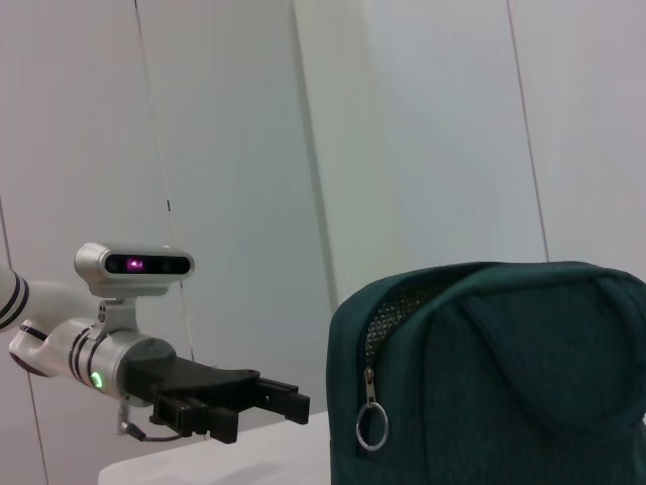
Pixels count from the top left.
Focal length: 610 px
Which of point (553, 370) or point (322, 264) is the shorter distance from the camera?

point (553, 370)

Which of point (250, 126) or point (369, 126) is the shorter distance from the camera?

point (369, 126)

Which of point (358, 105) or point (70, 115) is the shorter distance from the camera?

point (358, 105)

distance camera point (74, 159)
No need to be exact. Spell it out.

one hundred forty-one centimetres

